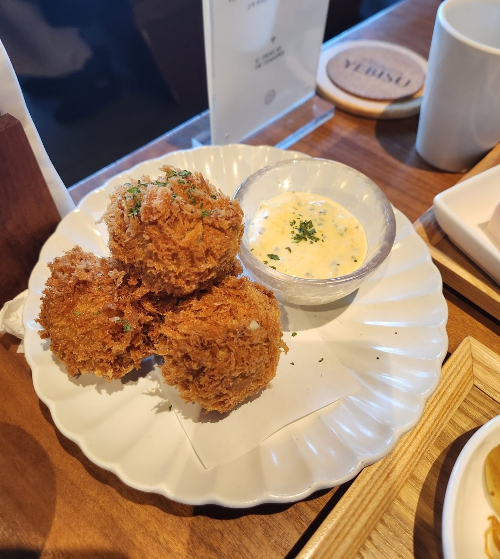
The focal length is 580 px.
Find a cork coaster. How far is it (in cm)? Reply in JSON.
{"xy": [372, 78], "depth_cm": 50.0}
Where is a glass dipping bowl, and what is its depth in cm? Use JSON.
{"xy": [331, 189], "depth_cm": 37.8}
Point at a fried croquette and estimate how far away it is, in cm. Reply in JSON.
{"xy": [174, 231], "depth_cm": 26.4}
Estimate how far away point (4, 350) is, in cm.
32.5
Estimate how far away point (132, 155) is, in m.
0.440
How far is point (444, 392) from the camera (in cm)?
30.7
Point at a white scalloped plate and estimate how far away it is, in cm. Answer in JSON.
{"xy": [308, 443], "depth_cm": 28.8}
